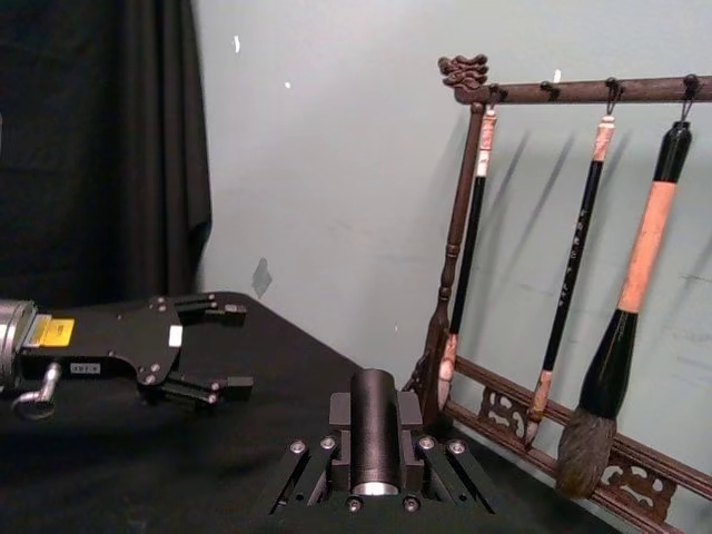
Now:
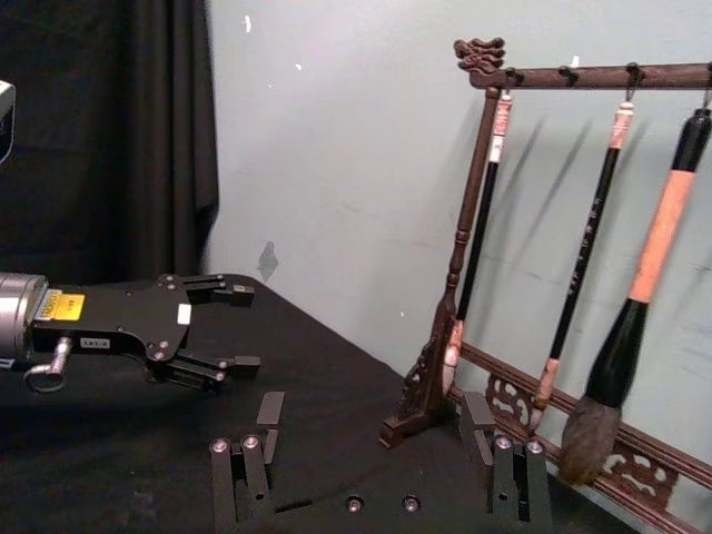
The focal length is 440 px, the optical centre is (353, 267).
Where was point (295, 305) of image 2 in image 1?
[289, 321]
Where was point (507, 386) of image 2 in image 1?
[503, 399]
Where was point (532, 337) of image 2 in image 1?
[525, 349]
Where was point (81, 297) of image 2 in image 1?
[71, 321]
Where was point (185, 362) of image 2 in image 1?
[176, 384]
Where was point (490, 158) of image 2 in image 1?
[477, 173]
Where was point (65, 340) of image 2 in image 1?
[54, 367]
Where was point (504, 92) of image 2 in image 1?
[488, 108]
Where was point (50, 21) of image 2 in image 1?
[40, 46]
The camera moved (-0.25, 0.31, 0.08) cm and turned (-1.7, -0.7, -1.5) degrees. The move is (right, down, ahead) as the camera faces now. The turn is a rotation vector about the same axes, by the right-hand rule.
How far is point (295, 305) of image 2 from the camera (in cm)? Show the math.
Match in image 1: (289, 321)
Lens distortion: small
Corrected for the turn = (289, 321) rotated by (1.7, 0.7, 1.5) degrees = (293, 306)
Parallax in x = 293 - 295 = -2 px, too small to triangulate
Depth ~ 72.4 cm
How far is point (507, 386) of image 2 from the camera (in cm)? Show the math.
Match in image 1: (503, 399)
Lens distortion: small
Corrected for the turn = (503, 399) rotated by (1.7, 0.7, 1.5) degrees = (504, 389)
Parallax in x = 504 - 507 = -3 px, too small to triangulate
Depth ~ 36.9 cm
